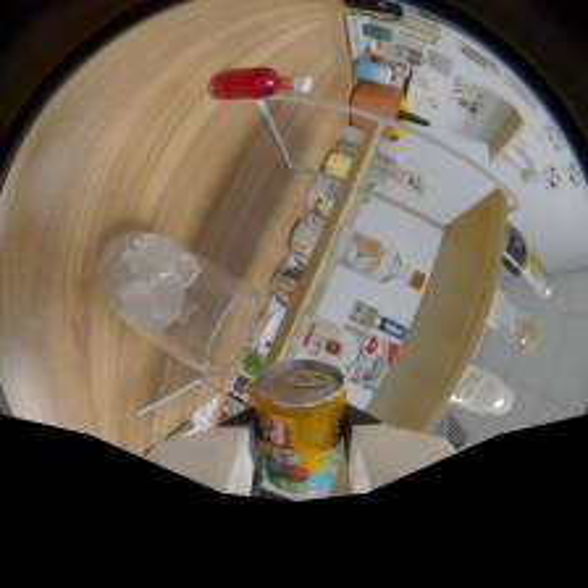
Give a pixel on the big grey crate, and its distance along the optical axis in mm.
I don't see any big grey crate in this image.
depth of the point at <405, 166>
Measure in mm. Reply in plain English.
Looks like 1186 millimeters.
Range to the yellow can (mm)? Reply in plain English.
I'd say 94 millimeters.
